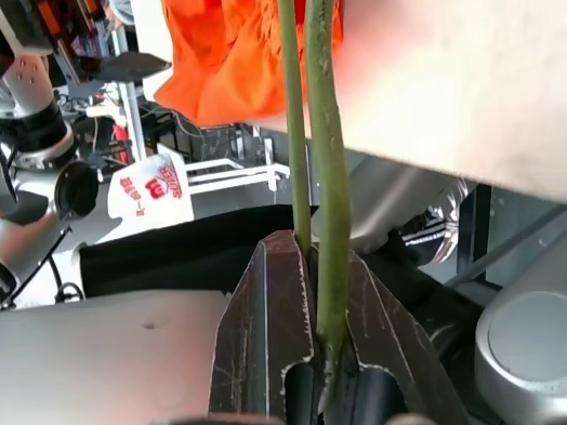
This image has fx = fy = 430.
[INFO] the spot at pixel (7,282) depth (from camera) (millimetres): 380
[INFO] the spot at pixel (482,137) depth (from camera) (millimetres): 192
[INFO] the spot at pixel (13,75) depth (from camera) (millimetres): 334
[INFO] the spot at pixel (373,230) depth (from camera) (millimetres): 461
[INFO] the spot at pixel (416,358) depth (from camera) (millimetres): 61
